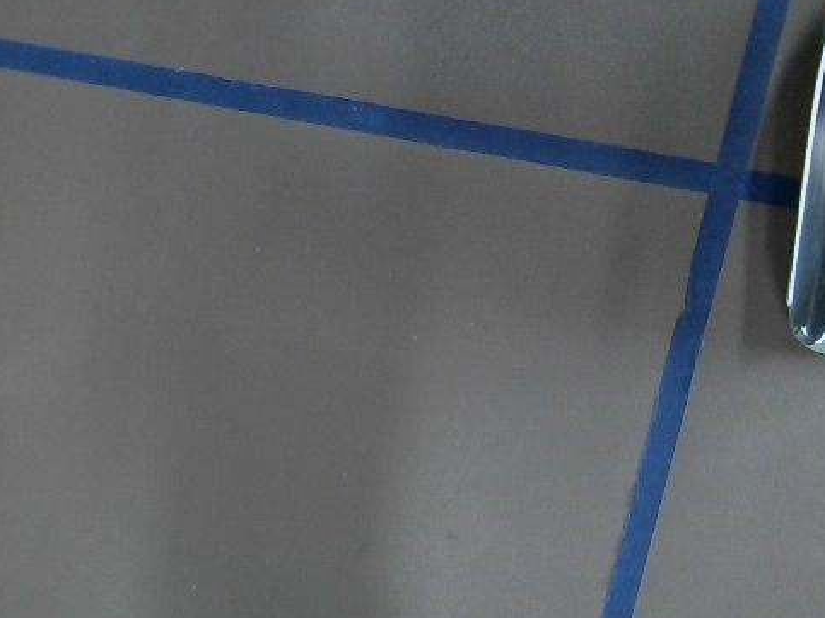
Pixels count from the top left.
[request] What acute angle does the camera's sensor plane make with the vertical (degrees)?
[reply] 86
